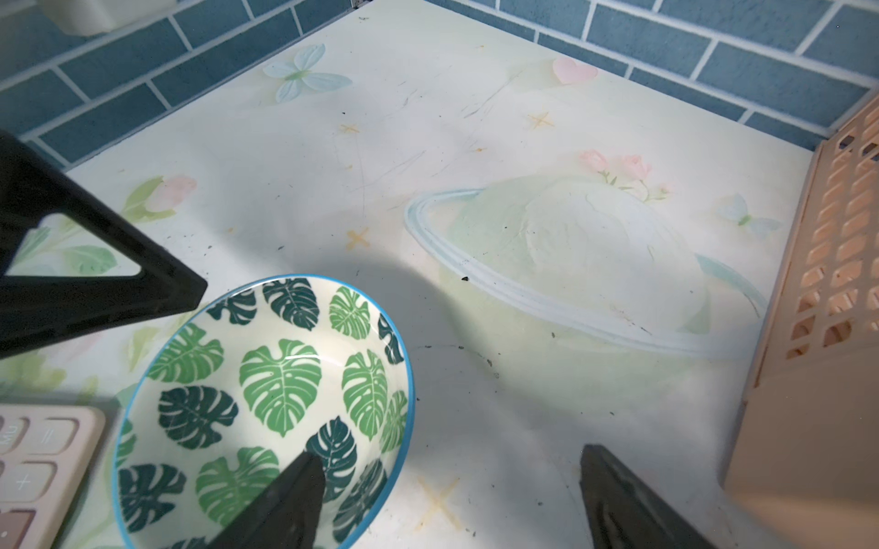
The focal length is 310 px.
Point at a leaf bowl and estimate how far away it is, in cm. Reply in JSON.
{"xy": [282, 374], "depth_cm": 17.8}
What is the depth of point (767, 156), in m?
0.288
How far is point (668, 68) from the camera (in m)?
0.335
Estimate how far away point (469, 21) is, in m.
0.433
